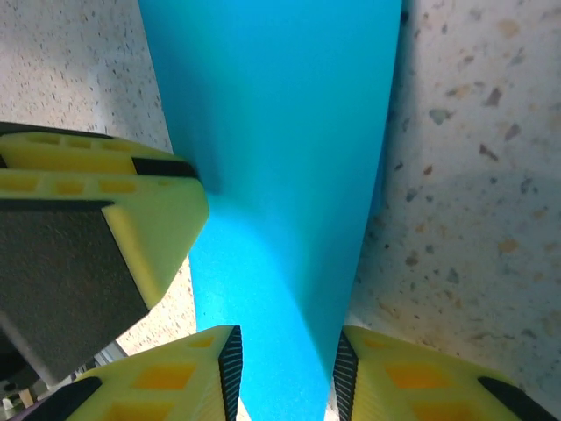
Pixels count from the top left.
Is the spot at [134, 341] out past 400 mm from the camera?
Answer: No.
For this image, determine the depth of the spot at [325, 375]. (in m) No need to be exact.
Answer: 0.11 m.
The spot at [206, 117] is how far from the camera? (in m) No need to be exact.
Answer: 0.12 m.
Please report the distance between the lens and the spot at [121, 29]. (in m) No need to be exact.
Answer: 0.14 m.
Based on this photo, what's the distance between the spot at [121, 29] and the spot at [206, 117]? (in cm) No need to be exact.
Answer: 6 cm.
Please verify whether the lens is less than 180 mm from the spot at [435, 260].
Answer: Yes.
